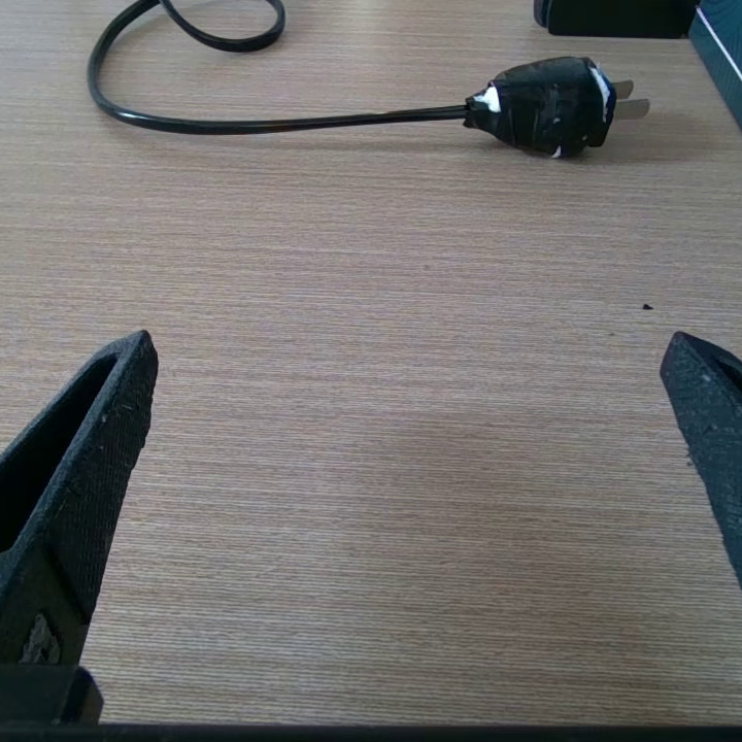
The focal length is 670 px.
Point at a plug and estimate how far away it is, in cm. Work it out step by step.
Pixel: (545, 106)
Edge pixels: (546, 59), (565, 156)
Span in pixels = √((565 − 546)² + (156 − 59)²) = 99 px
Real span ≈ 3.2 cm
Distance = focal length × real span / span in pixels = 670 × 3.2 / 99 = 21.7 cm
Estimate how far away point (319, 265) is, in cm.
19.6
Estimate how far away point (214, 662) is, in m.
0.126
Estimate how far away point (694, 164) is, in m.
0.227
